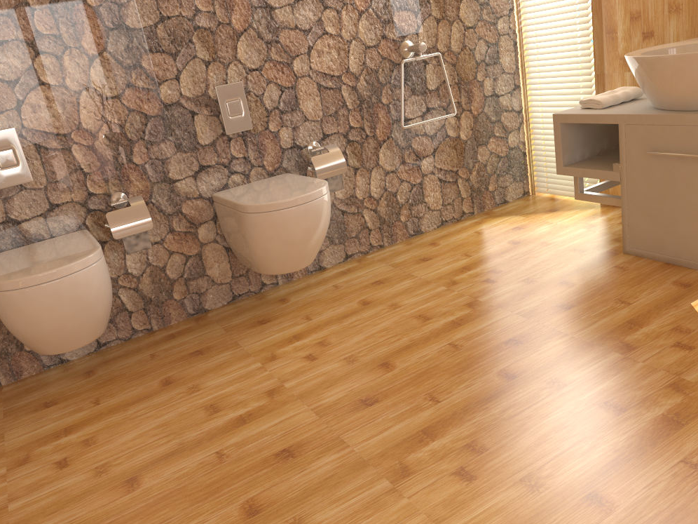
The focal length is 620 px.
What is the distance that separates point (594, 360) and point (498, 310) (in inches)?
18.9

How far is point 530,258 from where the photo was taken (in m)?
2.69

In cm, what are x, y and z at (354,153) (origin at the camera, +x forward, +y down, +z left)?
(295, -51, -3)

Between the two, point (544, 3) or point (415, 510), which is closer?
point (415, 510)

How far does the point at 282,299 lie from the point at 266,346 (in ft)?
1.49

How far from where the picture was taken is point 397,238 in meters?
3.17

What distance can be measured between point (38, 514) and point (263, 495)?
24.2 inches

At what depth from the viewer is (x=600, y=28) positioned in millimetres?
2889

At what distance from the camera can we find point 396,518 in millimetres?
1386

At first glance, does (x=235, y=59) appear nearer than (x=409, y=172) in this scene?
Yes

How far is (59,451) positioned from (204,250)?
1.04 metres

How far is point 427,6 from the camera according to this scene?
298 centimetres

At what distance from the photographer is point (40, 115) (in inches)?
89.4

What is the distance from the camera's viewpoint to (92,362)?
8.15 feet

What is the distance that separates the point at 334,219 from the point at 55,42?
1364 millimetres

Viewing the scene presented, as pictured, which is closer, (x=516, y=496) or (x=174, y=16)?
(x=516, y=496)

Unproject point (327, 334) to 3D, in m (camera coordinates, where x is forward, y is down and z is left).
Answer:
(2.33, 0.27, 0.08)

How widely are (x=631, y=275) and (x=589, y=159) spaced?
63 cm

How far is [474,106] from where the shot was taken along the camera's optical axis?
324 cm

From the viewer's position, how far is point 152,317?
263 centimetres

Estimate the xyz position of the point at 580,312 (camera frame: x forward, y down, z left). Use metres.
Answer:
(2.14, 0.17, -0.80)

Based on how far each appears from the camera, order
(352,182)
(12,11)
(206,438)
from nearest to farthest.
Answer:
1. (206,438)
2. (12,11)
3. (352,182)

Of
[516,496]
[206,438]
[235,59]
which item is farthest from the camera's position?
[235,59]
